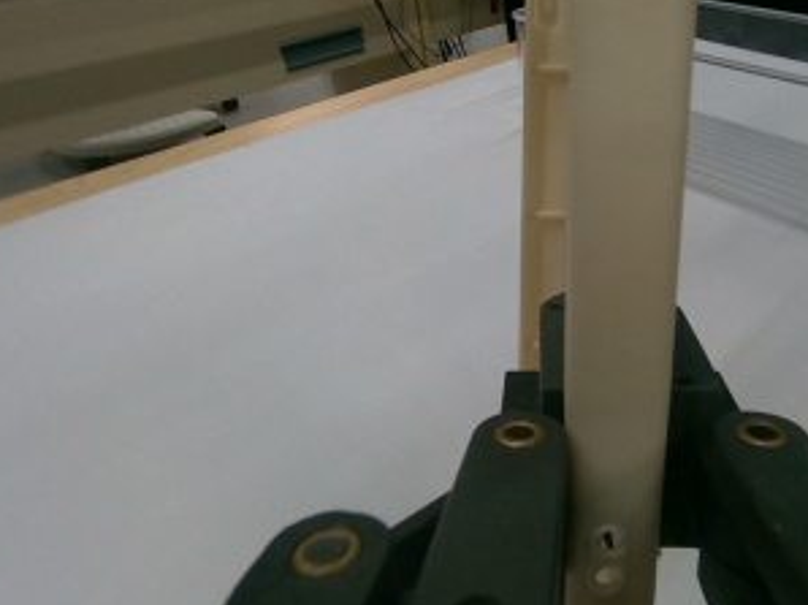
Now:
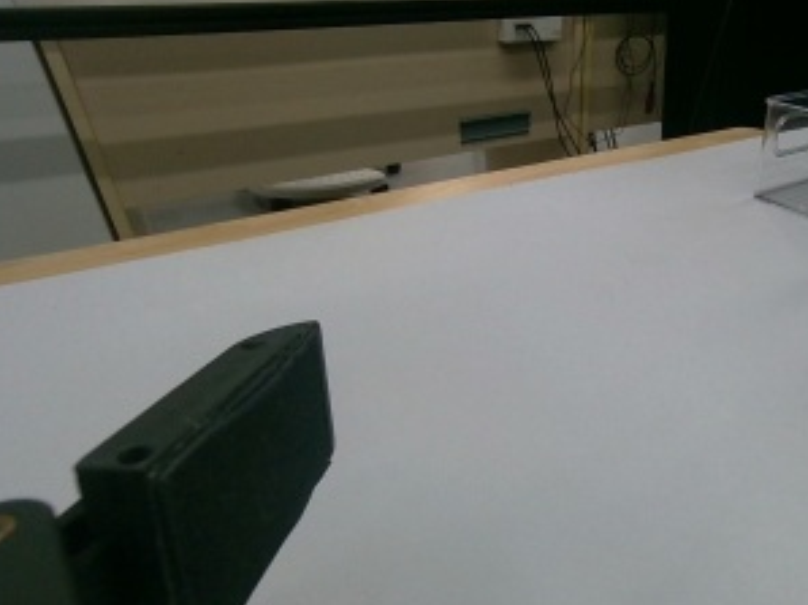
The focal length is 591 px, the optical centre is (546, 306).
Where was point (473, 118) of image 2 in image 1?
[295, 40]
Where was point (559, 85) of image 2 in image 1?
out of view
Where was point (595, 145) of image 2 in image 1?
[446, 54]
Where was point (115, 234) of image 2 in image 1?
out of view
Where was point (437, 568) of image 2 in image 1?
out of view
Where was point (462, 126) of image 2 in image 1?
[284, 51]
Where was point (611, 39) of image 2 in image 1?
out of view
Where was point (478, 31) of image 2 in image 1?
out of view
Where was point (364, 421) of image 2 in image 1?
out of view
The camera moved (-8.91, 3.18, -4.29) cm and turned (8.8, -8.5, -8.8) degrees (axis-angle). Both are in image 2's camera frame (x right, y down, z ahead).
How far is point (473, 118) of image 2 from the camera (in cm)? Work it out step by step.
Match in image 1: (295, 40)
Lens distortion: small
With the camera's turn undone = (295, 40) rotated by (-8.8, 8.5, 8.8) degrees = (436, 127)
Shift in x = 436 - 473 = -37 px
Pixels from centre = 436 - 546 = -110 px
Depth = (focal length * move right - pixels from centre * move ahead) / shift = (591 * (-8.91) - (-110) * (-4.29)) / (-37) = (-5265.81 - 471.9) / (-37) = -5737.71 / (-37) = 155.1 cm
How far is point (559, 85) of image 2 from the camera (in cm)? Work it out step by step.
Match in image 1: out of view, so can't triangulate
Depth by eye: about 164.2 cm
